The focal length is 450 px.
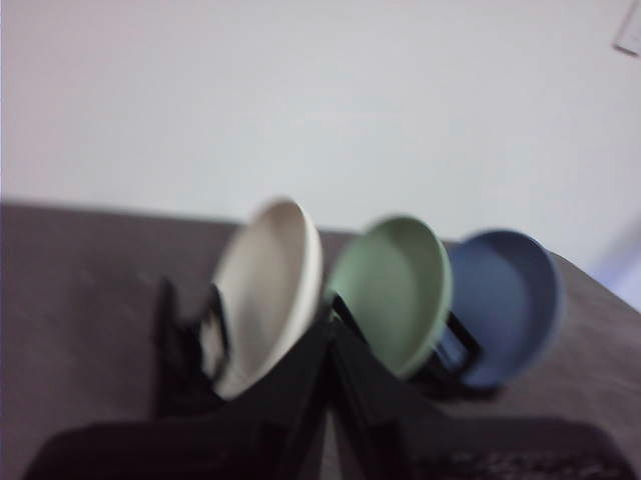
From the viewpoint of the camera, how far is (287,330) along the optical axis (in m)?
0.357

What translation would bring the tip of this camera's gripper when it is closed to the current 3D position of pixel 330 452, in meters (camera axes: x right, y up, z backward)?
(0.001, -0.172, -0.311)

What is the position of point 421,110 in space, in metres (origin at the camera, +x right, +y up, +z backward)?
(0.164, 0.229, -0.802)

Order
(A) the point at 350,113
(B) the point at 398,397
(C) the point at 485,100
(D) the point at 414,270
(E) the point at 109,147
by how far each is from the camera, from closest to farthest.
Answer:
1. (B) the point at 398,397
2. (D) the point at 414,270
3. (E) the point at 109,147
4. (A) the point at 350,113
5. (C) the point at 485,100

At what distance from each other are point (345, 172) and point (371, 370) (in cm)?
73.8

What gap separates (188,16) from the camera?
0.610 meters

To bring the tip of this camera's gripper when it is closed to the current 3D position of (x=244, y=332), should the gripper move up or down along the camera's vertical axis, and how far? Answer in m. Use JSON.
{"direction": "down", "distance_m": 0.064}

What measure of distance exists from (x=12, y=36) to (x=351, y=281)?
1.697ft

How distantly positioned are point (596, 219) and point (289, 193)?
78.6 cm

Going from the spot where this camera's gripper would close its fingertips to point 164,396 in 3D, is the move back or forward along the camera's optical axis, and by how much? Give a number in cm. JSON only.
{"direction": "forward", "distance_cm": 27.8}

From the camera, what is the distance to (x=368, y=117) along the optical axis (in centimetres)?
77.5

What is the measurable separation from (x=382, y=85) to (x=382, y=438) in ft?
2.461

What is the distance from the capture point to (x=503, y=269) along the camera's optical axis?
0.584m

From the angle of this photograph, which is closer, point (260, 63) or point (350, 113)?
point (260, 63)

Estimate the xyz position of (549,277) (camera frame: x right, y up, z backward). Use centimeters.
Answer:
(25.3, -4.2, -52.2)

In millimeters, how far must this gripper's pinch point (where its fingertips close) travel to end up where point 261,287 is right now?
362

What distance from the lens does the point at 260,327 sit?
0.449m

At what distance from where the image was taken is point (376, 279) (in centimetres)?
53.7

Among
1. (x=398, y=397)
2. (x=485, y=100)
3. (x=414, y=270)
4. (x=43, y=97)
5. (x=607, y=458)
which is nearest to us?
(x=607, y=458)

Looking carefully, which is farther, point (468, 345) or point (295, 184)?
point (295, 184)

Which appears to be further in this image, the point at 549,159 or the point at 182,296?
the point at 549,159

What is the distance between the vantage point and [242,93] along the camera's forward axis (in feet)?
2.248

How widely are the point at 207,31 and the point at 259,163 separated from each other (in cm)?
21.0

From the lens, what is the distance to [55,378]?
42.1 cm

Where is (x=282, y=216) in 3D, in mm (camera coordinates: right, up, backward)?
(-45, 24, -453)

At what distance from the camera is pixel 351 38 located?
0.696 m

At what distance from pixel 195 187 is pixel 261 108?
0.167 meters
